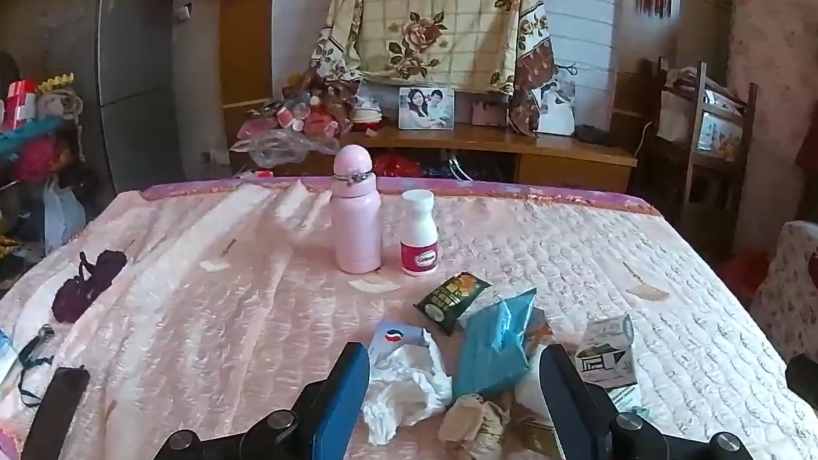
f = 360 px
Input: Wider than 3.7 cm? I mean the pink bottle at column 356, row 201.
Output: yes
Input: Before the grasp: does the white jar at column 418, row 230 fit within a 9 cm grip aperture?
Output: yes
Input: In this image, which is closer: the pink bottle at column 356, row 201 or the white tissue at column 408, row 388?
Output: The white tissue sits closer.
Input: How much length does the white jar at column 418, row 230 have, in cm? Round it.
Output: 11 cm.
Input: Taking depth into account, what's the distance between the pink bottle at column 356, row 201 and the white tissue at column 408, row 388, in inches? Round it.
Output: It comes to 10 in.
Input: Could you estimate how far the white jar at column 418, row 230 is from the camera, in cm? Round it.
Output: The camera is 44 cm from the white jar at column 418, row 230.
